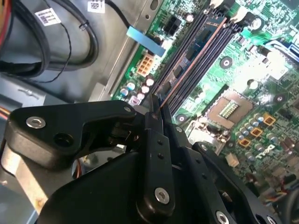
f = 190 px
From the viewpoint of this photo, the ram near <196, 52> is 6.4 in away.
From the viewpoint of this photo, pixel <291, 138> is 8.8 in away.
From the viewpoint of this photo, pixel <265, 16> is 6.2 in away.
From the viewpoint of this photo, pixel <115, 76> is 7.9 in away.
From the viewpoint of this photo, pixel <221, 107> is 7.9 in away.
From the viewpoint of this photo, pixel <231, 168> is 9.9 in away.
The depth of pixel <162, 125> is 4.8 in.
